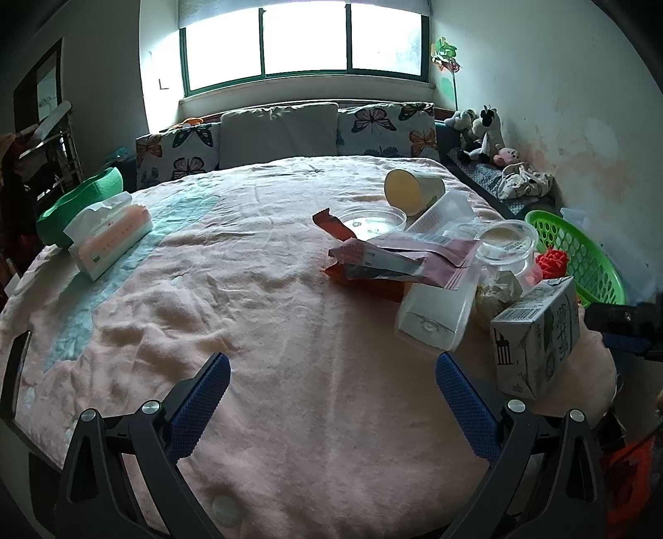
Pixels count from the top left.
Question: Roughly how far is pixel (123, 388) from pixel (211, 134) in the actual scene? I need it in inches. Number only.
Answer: 49.4

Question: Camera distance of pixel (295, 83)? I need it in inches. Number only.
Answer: 58.4

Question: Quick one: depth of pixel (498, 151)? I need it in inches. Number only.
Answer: 39.6

